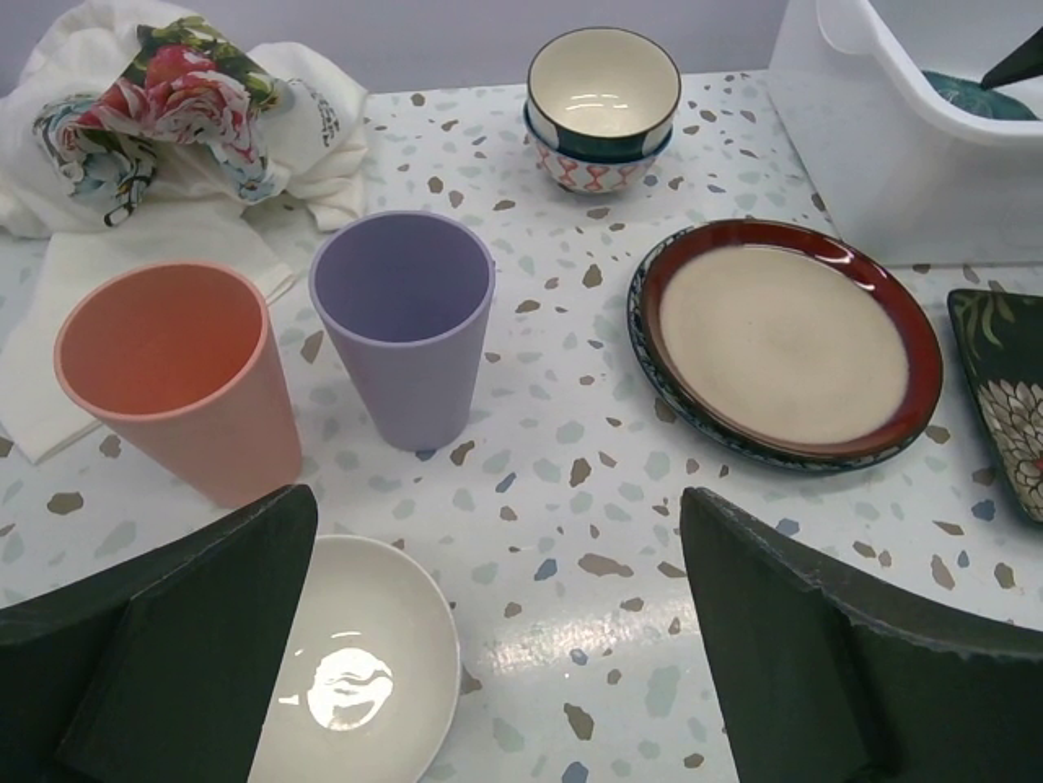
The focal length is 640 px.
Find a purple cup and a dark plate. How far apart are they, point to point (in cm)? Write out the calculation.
Purple cup: at (403, 281), depth: about 34.6 cm
Dark plate: at (831, 457), depth: about 37.0 cm
Difference in the image plane: about 26.5 cm
Depth difference = 37.0 - 34.6 = 2.4 cm
Total distance = sqrt(difference in the image plane^2 + depth difference^2) = sqrt(26.5^2 + 2.4^2) = 26.6 cm
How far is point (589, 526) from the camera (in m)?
0.374
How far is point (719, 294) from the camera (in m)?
0.452
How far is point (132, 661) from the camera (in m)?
0.078
